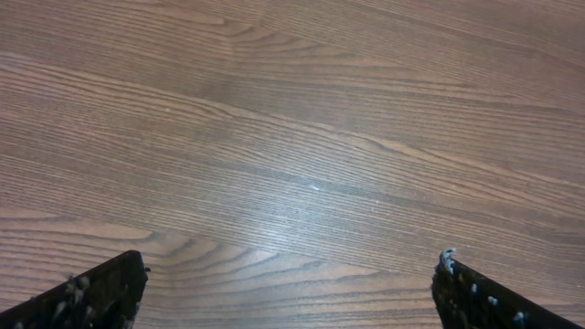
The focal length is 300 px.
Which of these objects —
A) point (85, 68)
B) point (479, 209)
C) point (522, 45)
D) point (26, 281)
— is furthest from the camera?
point (522, 45)

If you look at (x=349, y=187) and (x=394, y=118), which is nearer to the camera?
(x=349, y=187)

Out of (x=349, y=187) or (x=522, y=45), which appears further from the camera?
(x=522, y=45)

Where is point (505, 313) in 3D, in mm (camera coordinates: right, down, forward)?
(48, 33, 66)

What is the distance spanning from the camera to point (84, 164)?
1.027ft

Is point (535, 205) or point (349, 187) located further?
point (535, 205)

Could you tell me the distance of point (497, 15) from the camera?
491 millimetres

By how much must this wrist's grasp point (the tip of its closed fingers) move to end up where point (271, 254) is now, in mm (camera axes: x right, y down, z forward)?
(-23, 64, 228)

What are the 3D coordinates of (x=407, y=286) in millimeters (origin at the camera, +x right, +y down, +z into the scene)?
(131, 140, 340)

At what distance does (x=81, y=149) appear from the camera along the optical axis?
12.46 inches

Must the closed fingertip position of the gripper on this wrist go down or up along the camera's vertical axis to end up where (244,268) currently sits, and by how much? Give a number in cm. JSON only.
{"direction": "down", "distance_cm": 7.6}

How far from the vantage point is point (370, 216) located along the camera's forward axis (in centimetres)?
35.5

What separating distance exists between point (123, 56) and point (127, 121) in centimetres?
8.6

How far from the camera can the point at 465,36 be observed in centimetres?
46.5

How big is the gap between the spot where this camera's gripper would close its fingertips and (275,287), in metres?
0.24

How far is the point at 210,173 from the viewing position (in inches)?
13.19

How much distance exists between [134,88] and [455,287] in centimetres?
37.1

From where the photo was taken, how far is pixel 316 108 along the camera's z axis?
38.2cm

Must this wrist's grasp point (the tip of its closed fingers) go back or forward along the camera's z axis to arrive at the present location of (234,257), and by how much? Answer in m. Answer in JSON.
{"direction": "forward", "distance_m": 0.220}

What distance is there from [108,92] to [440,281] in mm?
376

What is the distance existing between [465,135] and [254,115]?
29.3 cm

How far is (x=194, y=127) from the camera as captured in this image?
346 millimetres

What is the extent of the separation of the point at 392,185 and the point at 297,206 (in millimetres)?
125

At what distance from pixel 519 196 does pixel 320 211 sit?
28.2 cm

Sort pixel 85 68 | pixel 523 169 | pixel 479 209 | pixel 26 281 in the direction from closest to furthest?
1. pixel 26 281
2. pixel 85 68
3. pixel 479 209
4. pixel 523 169

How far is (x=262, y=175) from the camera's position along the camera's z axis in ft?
1.13

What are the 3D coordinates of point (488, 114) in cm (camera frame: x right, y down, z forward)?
(28.4, -7.3, 42.9)
